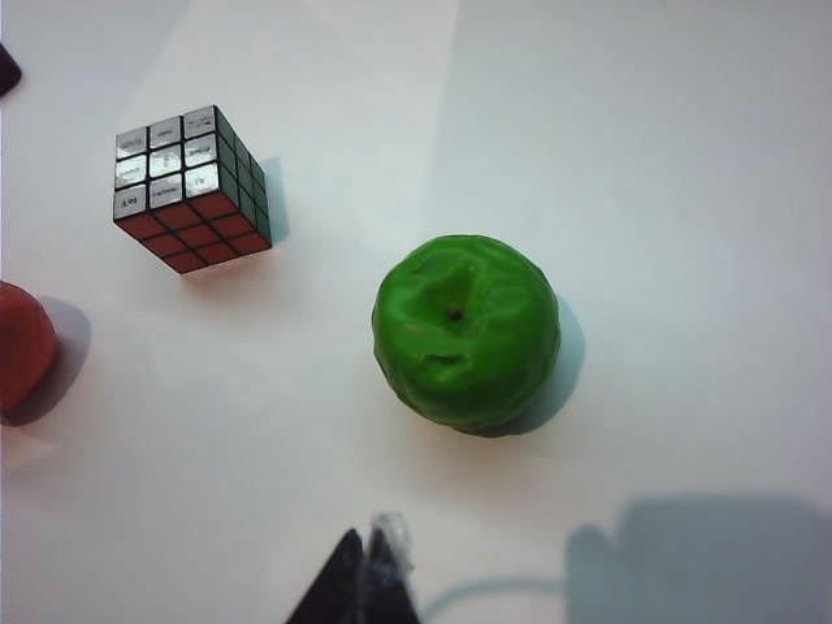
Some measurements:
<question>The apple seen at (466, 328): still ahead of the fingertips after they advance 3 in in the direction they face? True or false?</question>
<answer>True.</answer>
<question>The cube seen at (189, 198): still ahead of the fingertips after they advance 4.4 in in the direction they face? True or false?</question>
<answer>True.</answer>
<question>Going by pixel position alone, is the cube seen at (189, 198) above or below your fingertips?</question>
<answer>Above.</answer>
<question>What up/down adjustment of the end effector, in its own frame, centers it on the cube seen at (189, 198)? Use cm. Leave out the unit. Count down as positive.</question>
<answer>2.3</answer>
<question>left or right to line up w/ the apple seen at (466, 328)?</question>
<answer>right</answer>
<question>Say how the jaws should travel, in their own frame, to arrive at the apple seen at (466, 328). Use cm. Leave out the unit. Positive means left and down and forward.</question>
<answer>(-2.2, 4.1, 12.6)</answer>
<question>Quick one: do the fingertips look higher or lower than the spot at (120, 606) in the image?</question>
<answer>Higher.</answer>
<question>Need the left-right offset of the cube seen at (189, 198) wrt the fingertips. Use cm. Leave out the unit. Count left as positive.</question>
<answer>11.0</answer>
